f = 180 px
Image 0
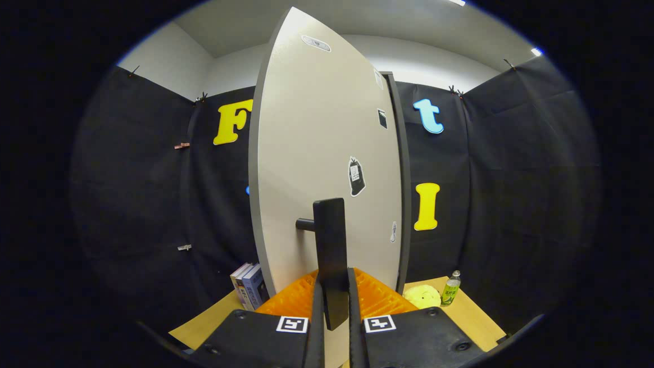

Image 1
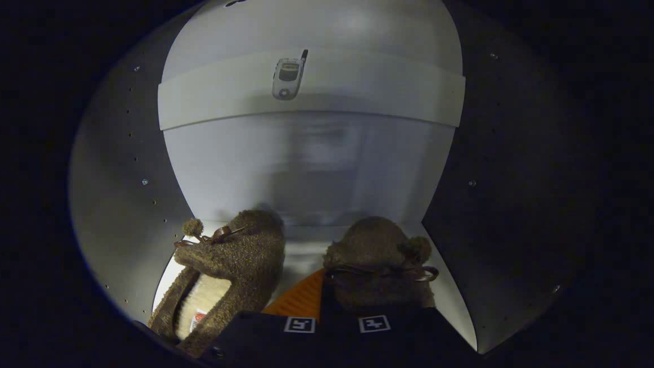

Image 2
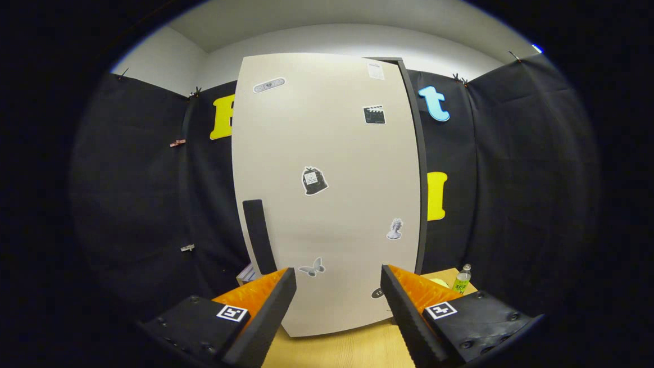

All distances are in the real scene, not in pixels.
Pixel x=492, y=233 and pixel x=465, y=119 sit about 71.2 cm from each other.
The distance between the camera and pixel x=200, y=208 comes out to 77.7 cm.
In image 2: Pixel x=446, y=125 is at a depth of 75.9 cm.
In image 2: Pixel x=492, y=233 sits 61.4 cm from the camera.
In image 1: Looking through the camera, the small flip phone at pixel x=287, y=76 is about 12.6 cm away.
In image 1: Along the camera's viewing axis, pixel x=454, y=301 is 11.9 cm out.
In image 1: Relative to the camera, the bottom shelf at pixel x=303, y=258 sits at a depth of 18.7 cm.
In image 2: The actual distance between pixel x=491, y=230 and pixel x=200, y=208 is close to 149.4 cm.
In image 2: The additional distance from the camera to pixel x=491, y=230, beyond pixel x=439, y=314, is 57.0 cm.
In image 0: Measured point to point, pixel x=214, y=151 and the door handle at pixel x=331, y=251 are 101.0 cm apart.
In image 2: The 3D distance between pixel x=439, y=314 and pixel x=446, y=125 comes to 99.5 cm.
